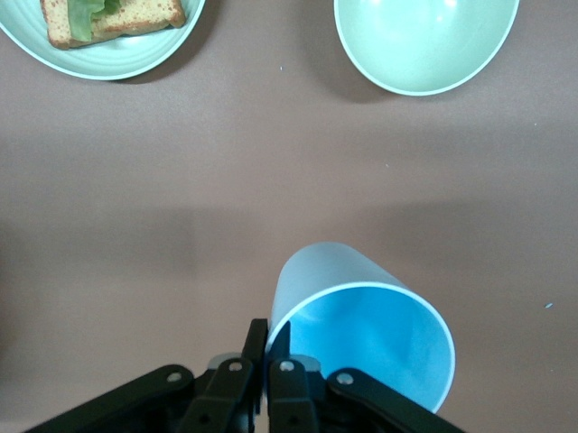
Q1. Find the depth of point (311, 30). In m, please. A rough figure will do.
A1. The camera is 0.31 m from point (311, 30).

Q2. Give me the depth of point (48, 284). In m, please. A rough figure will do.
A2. Around 0.38 m.

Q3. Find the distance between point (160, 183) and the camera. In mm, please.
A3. Approximately 351 mm.

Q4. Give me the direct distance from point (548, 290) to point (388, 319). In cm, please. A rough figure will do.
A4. About 31 cm apart.

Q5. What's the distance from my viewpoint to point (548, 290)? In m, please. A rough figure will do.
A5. I'd estimate 0.38 m.

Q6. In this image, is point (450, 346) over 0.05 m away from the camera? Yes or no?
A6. Yes.

